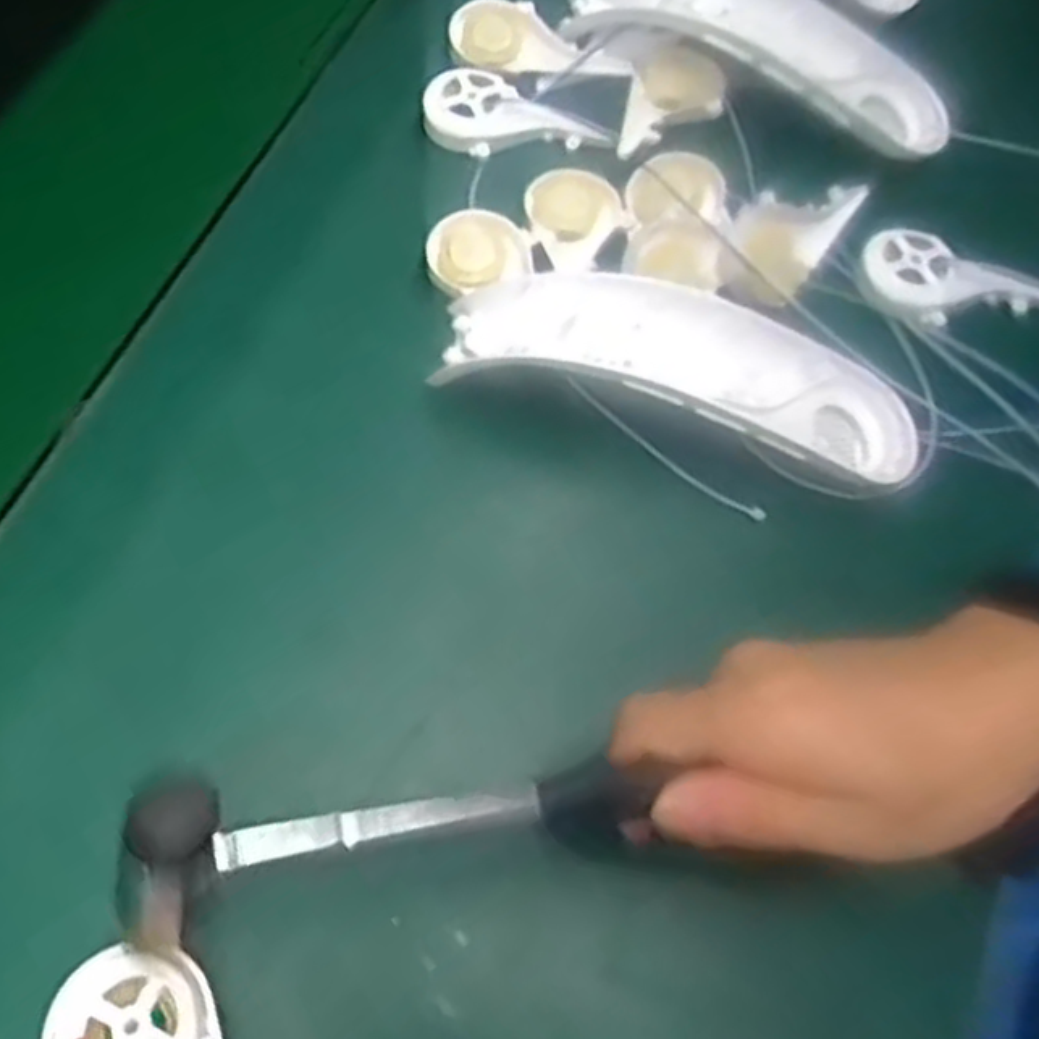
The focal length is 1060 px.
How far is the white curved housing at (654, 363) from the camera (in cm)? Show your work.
Edges: (450, 309), (918, 432)
Actual size ≈ 19.8 cm
Size in pixels = √((918 - 450)² + (432 - 309)²) = 484 px
Depth = focal length · actual size / size in pixels = 1060 · 19.8 / 484 = 43.4 cm
